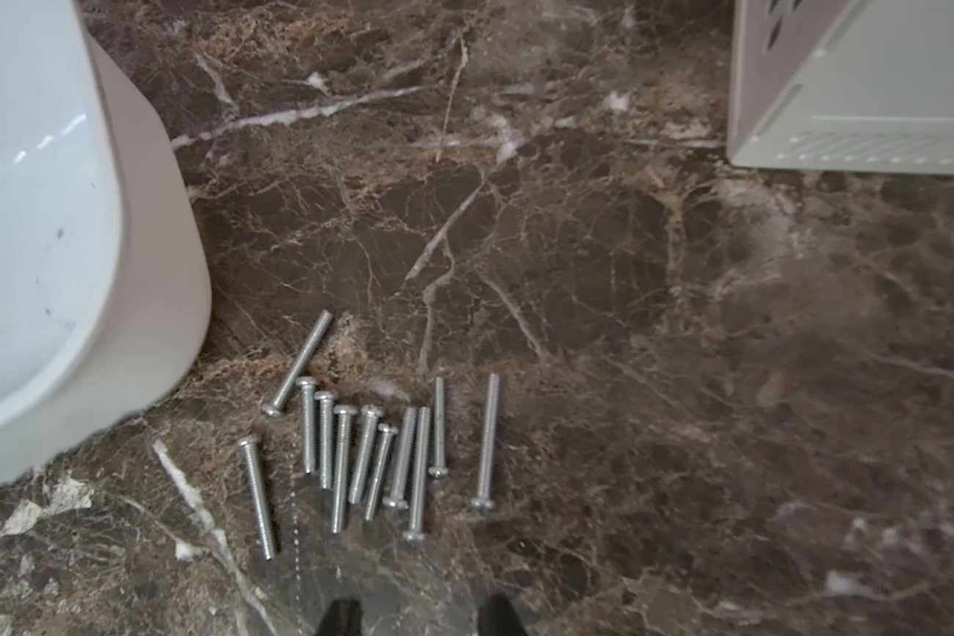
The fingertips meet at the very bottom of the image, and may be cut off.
The left/right displacement of the screw at (x=272, y=406) relative to the tool tip is 5.4 centimetres left.
Looking down the gripper's axis, the fingertips are behind the screw at (x=272, y=406) by 9.6 centimetres.
